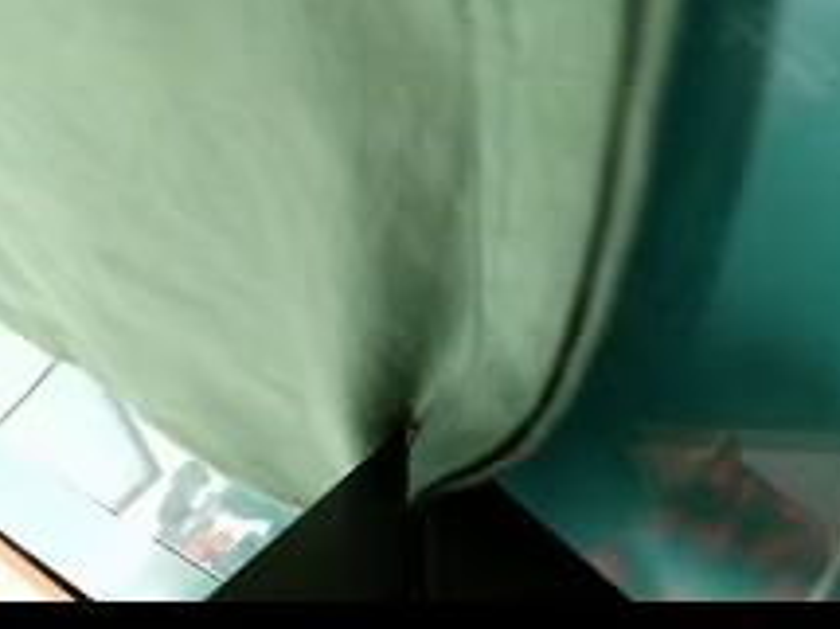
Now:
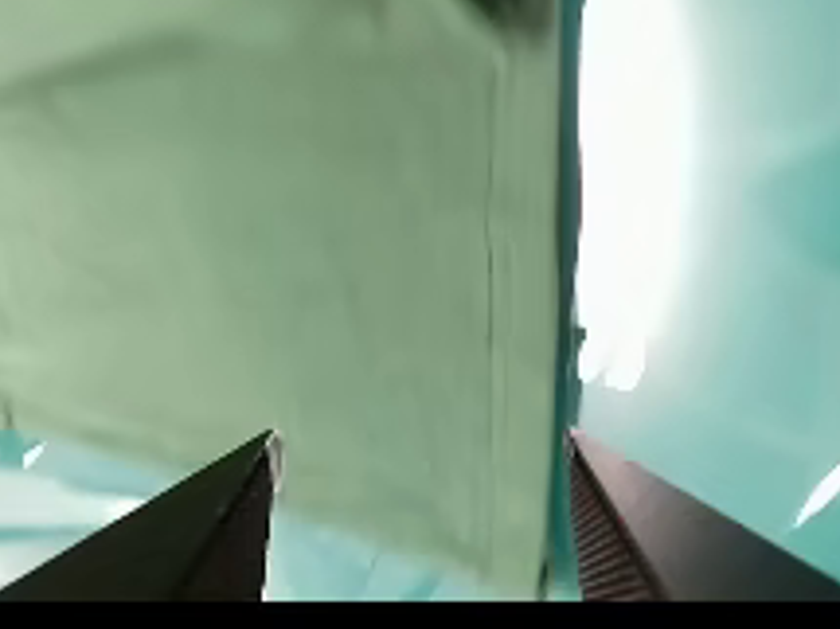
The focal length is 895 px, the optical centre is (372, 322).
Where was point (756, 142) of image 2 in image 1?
out of view
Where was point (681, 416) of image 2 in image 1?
out of view
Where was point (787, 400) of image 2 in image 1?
out of view
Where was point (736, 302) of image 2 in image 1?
out of view
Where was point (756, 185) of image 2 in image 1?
out of view
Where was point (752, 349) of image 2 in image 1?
out of view
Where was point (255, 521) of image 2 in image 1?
on the gripper
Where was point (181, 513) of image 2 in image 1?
on the gripper
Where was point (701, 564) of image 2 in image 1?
on the gripper
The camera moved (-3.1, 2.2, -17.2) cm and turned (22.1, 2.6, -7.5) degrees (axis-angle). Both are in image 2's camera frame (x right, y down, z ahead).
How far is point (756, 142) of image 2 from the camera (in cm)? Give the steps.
In image 1: out of view, so can't triangulate
Depth by eye ≈ 22.3 cm
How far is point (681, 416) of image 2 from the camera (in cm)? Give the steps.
In image 1: out of view, so can't triangulate
Depth by eye ≈ 26.0 cm
